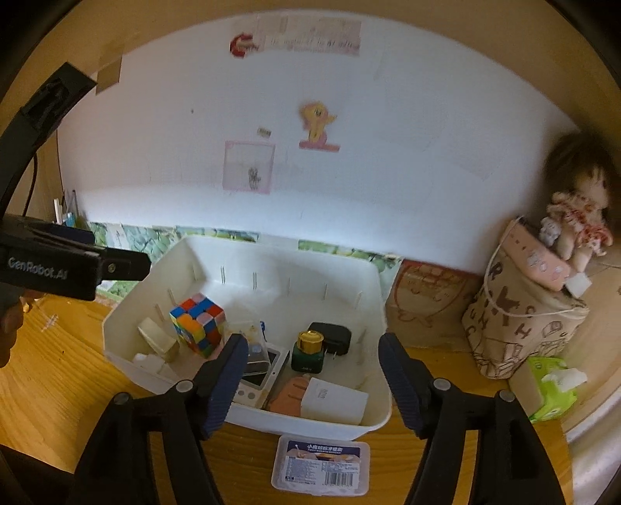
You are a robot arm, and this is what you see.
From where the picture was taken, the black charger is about 30cm away.
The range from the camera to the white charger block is 19cm.
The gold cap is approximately 3cm in width.
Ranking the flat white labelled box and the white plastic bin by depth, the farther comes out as the white plastic bin.
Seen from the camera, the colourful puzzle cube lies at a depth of 26cm.
